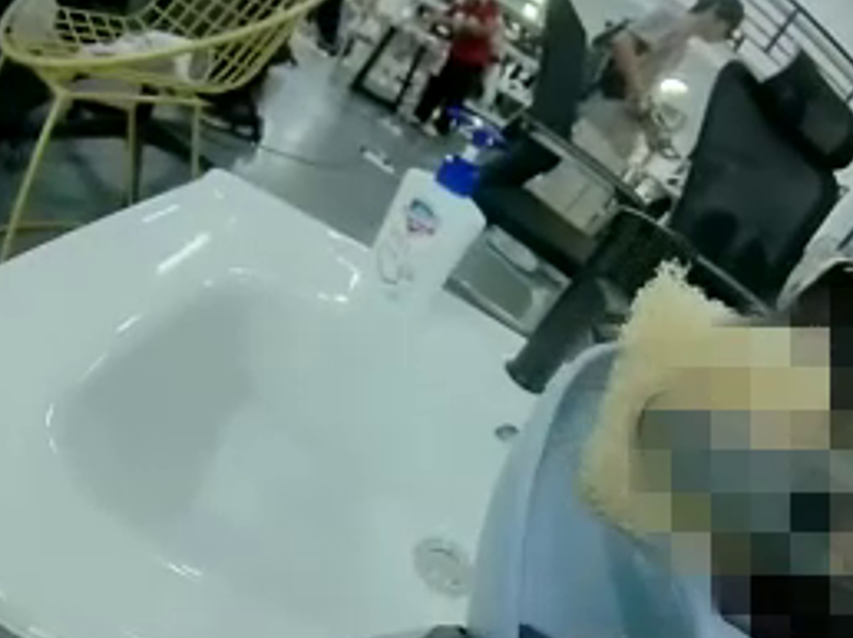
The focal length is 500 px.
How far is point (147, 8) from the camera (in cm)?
73.2
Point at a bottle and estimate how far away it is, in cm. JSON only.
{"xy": [431, 226], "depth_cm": 36.4}
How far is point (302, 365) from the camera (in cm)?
38.3
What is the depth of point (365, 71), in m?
4.004
